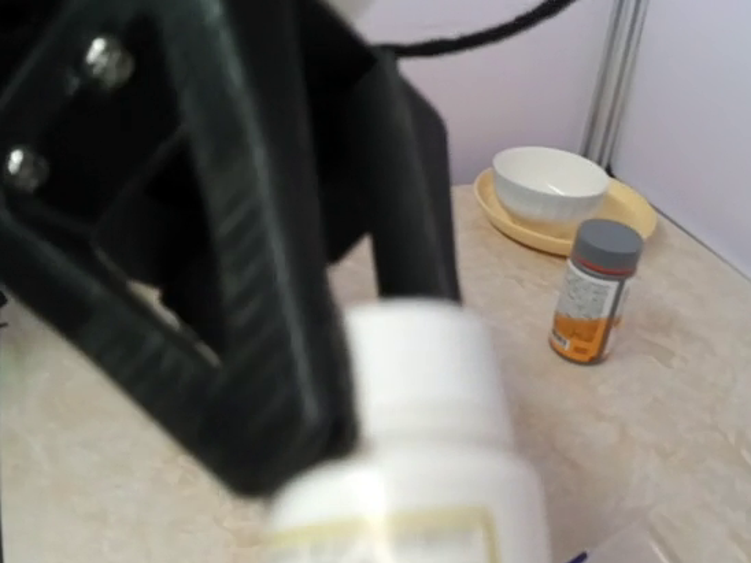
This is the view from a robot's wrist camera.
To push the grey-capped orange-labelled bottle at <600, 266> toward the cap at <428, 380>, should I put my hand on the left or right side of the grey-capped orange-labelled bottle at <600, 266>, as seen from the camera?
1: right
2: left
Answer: 1
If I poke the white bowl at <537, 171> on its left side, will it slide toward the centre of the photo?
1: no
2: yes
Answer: 1
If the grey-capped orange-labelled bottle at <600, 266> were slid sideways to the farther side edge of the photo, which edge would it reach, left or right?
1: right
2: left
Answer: 2
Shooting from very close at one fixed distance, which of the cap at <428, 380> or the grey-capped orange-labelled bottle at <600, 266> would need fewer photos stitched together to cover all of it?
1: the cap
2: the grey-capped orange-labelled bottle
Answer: 1
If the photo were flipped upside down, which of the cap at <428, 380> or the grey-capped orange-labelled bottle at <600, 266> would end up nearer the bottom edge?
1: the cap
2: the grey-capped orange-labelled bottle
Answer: 2
